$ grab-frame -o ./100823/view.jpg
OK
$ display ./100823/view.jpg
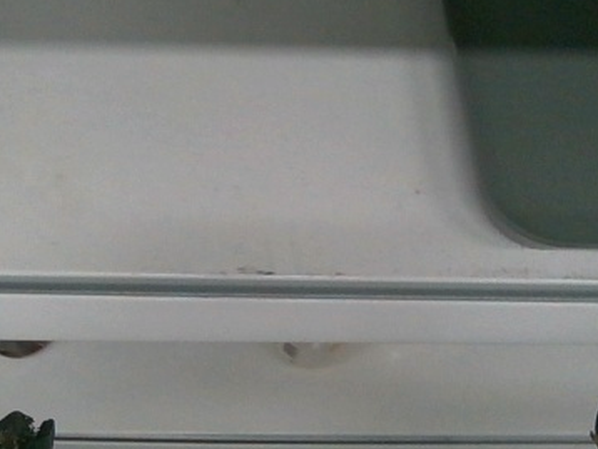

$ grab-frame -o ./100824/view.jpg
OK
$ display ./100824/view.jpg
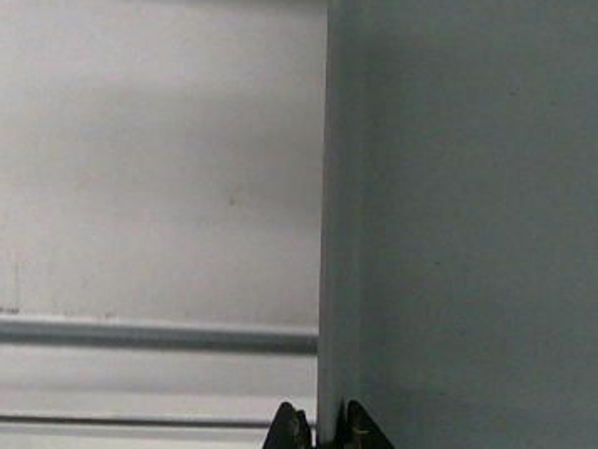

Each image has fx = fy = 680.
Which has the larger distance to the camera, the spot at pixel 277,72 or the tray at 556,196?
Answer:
The spot at pixel 277,72.
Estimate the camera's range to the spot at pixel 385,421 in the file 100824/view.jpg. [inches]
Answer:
4.1 inches.
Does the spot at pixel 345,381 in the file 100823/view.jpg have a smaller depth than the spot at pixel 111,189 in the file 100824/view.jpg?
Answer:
Nope.
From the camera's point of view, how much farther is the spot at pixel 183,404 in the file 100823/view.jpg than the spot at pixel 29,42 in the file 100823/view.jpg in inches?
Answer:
7.8 inches.
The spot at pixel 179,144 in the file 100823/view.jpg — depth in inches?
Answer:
12.2 inches.
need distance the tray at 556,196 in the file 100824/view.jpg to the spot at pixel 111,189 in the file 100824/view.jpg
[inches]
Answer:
5.7 inches.
